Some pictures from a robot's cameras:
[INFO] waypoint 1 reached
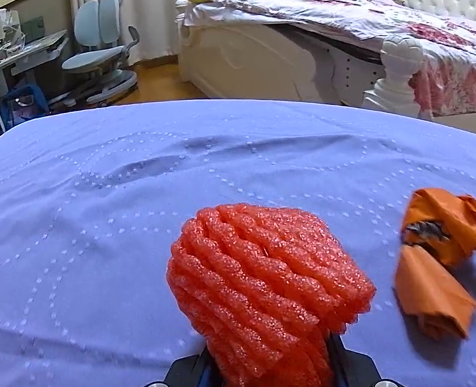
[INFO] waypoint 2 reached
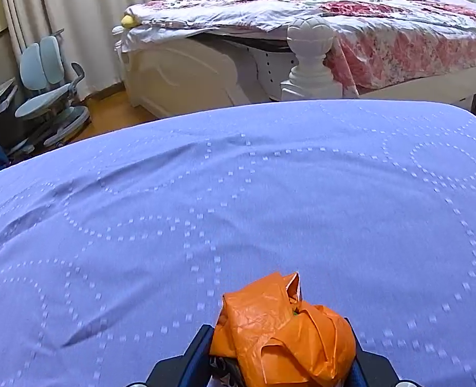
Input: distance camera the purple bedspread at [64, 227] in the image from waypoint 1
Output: 195 mm
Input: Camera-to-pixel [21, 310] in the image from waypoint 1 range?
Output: 143 mm
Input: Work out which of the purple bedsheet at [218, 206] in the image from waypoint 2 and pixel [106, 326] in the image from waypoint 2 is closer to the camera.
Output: pixel [106, 326] in the image from waypoint 2
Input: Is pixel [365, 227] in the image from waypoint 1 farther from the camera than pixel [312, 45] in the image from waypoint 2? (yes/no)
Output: no
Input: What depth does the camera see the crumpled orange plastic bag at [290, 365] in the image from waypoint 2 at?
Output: 71 mm
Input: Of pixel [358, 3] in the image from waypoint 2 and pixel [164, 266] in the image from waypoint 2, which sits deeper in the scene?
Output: pixel [358, 3] in the image from waypoint 2
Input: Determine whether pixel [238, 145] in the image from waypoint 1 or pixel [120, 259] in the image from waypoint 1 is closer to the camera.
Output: pixel [120, 259] in the image from waypoint 1
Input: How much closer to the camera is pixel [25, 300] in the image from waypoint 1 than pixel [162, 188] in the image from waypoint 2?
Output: 76 mm
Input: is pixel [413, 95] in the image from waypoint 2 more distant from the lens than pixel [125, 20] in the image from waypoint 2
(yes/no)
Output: no
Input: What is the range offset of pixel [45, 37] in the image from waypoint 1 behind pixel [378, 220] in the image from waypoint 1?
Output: 1656 mm
